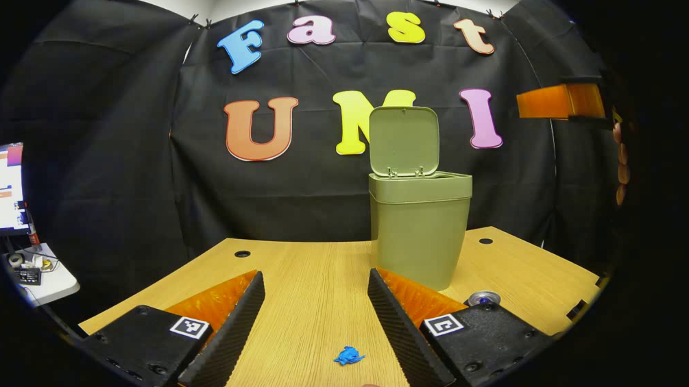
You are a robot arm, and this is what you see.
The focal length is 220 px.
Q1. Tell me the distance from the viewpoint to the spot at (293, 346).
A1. Roughly 255 millimetres.

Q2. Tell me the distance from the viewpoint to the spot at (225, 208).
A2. Roughly 740 millimetres.

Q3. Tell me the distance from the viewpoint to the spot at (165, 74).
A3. Roughly 565 millimetres.

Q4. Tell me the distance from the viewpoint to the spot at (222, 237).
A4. Roughly 762 millimetres.

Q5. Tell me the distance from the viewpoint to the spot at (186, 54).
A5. Roughly 640 millimetres.

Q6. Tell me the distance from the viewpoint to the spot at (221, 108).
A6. Roughly 706 millimetres.

